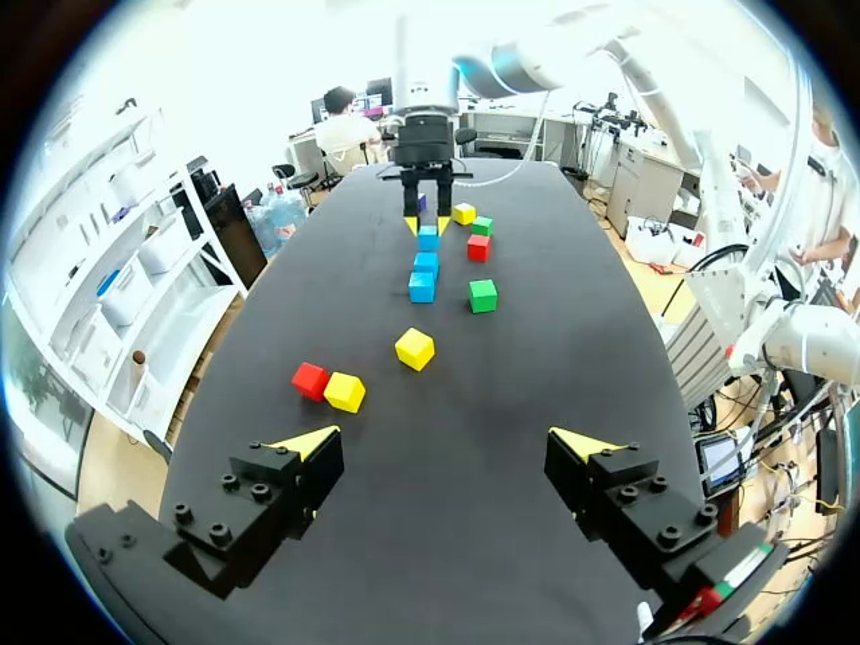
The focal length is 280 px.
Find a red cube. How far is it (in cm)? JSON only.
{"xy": [309, 379], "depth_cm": 28.3}
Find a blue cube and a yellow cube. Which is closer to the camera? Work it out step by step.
Blue cube: pixel (422, 285), depth ≈ 36.9 cm
Yellow cube: pixel (417, 350), depth ≈ 30.3 cm
Depths: 30.3 < 36.9
Closer to the camera: yellow cube
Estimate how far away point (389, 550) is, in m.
0.191
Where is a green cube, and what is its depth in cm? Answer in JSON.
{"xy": [481, 289], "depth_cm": 35.9}
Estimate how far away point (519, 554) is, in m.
0.182
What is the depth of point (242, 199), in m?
1.810
